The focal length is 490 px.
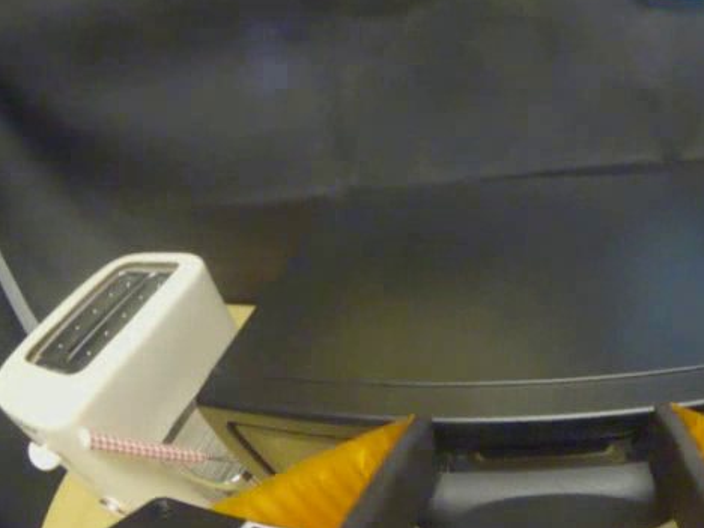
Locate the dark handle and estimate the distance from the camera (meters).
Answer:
[542,504], 0.130 meters

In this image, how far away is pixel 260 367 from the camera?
0.21m

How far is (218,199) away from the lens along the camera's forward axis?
0.56 m

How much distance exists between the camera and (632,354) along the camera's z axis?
0.509ft

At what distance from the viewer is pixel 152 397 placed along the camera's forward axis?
30.2cm

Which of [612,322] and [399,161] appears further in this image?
[399,161]

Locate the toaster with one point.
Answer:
[113, 378]

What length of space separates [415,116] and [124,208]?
44.1cm

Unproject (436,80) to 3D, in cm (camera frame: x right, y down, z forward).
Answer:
(7.0, -18.9, 40.5)

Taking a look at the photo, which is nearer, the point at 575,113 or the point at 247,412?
the point at 247,412

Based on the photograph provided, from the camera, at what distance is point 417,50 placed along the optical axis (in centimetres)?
39.4

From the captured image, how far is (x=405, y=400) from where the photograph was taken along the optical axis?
0.17 m

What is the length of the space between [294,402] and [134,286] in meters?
0.24

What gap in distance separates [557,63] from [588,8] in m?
0.07

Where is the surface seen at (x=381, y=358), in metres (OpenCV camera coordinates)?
(0.010, 0.044, 0.196)

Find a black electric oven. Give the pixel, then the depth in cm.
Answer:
[560,319], 18.6 cm

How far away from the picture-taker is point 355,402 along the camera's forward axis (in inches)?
6.93

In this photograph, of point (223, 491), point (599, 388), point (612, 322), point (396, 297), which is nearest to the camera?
point (599, 388)

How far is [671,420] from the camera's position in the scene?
0.12m

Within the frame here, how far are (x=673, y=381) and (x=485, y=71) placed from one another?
0.35 m
